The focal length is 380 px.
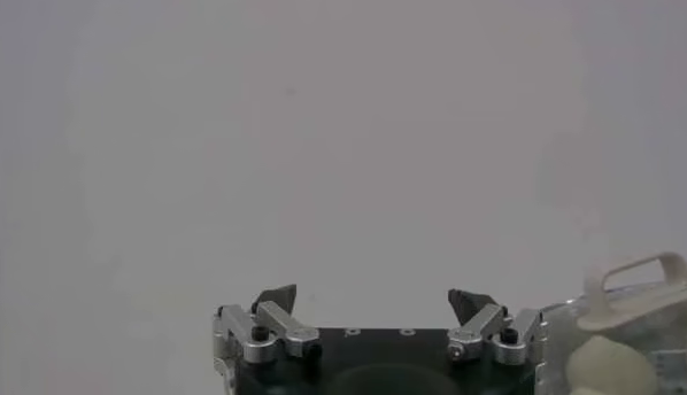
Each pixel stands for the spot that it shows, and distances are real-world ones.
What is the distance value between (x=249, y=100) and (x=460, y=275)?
16.51 inches

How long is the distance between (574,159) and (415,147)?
0.894ft

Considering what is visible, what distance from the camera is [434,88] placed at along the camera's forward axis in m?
0.623

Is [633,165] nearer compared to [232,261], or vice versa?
[232,261]

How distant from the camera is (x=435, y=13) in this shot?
645mm

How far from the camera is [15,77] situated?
53.8cm

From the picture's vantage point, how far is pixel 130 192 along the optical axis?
0.537 meters

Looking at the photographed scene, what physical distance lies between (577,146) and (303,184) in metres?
0.457

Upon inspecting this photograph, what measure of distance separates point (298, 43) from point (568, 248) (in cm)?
54.4

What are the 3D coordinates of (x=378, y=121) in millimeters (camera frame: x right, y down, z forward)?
(56, -120, 601)

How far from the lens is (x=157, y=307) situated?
52.3cm

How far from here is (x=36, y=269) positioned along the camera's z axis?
50.5 cm

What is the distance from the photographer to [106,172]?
0.536 m

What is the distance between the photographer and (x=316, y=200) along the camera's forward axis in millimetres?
571

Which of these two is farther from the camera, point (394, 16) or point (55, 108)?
point (394, 16)

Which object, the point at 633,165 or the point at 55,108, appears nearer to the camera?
the point at 55,108

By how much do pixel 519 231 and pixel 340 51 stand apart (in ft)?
1.339

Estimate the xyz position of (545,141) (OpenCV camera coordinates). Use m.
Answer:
(0.334, -0.092, 0.620)

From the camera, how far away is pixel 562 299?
0.582 meters

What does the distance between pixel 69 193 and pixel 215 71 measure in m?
0.266

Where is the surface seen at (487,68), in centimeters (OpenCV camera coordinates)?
(24.2, -21.6, 63.5)
